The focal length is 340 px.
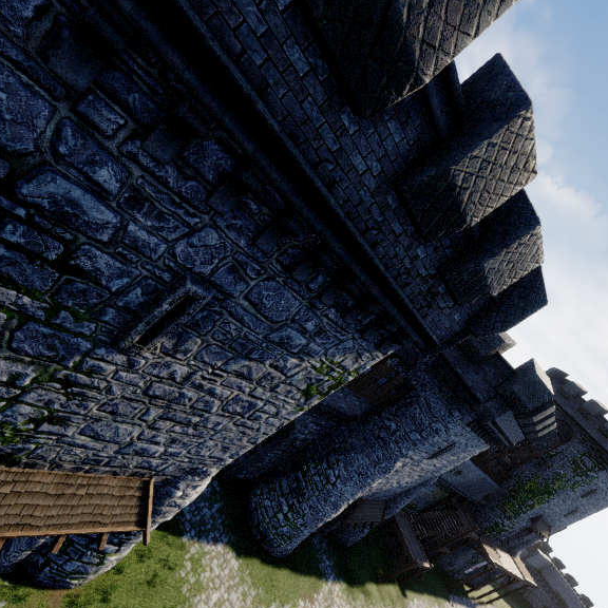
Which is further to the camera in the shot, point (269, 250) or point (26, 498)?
point (26, 498)

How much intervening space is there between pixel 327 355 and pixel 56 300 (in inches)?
226

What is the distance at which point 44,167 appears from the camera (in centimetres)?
372

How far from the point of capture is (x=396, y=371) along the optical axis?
28.4 m

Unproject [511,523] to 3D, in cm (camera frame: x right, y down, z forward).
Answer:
(2134, 2258, 3570)

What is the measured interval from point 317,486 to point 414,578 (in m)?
20.6

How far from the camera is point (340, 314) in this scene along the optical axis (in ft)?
24.6

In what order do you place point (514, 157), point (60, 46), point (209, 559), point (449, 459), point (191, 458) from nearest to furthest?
point (60, 46)
point (514, 157)
point (191, 458)
point (209, 559)
point (449, 459)

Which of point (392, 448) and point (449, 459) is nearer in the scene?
point (392, 448)

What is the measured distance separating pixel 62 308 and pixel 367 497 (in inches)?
880

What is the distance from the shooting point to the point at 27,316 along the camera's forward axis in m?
4.89

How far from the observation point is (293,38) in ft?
10.9

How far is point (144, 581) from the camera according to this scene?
13.2 m

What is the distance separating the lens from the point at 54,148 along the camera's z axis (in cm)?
363

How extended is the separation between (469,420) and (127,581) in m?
16.4

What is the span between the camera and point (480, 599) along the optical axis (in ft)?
132

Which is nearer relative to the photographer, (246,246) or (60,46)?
(60,46)

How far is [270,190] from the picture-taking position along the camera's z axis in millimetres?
4898

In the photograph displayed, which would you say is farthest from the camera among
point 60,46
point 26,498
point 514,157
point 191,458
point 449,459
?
point 449,459

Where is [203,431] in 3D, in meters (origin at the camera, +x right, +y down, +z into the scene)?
(-2.71, 3.40, 8.97)

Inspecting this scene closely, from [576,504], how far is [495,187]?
4601cm

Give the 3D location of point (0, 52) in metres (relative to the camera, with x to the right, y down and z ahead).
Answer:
(-2.79, -2.31, 3.00)

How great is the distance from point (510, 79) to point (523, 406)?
15443mm
